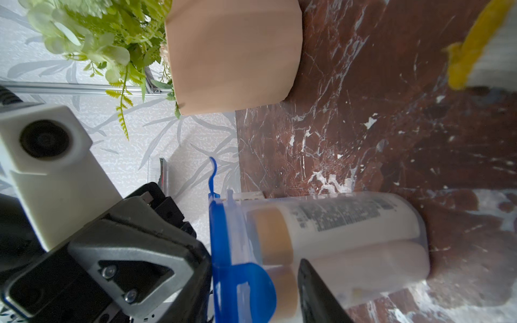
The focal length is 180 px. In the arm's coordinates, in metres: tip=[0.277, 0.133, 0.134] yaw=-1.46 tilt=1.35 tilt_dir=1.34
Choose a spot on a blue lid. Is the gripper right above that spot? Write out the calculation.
Blue lid: pixel (230, 275)
Going straight down, the gripper lands at: (315, 255)
Gap right in the image ≈ 0.006 m (measured in the arm's xy plane; from this camera angle, the point appears left of the landing spot)
Gap up in the image ≈ 0.001 m
Image right, in the arm's axes = (cos(yaw), sin(yaw)) = (cos(-1.46), sin(-1.46)) = (0.111, -0.994)
Image up, in the arm's axes = (-sin(yaw), cos(yaw)) = (0.994, 0.111)
Move = gap right × image right + gap up × image up = 0.006 × (0.111, -0.994) + 0.001 × (0.994, 0.111) = (0.002, -0.006) m
Target = tip + move = (0.277, 0.133) + (0.002, -0.006) = (0.279, 0.127) m
Distance to move = √(0.002² + (-0.006)²) = 0.006 m
Lined up (within 0.02 m)? 0.006 < 0.02, so yes
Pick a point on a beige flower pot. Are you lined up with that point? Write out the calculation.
Beige flower pot: pixel (234, 42)
Going straight down, the gripper lands at: (315, 255)
Gap right in the image ≈ -0.159 m
Gap up in the image ≈ 0.173 m
Image right, in the arm's axes = (cos(yaw), sin(yaw)) = (cos(-1.46), sin(-1.46)) = (0.111, -0.994)
Image up, in the arm's axes = (-sin(yaw), cos(yaw)) = (0.994, 0.111)
Move = gap right × image right + gap up × image up = -0.159 × (0.111, -0.994) + 0.173 × (0.994, 0.111) = (0.154, 0.177) m
Target = tip + move = (0.277, 0.133) + (0.154, 0.177) = (0.431, 0.310) m
Distance to move = √(0.154² + 0.177²) = 0.235 m
Lined up (within 0.02 m)? 0.235 ≥ 0.02, so no
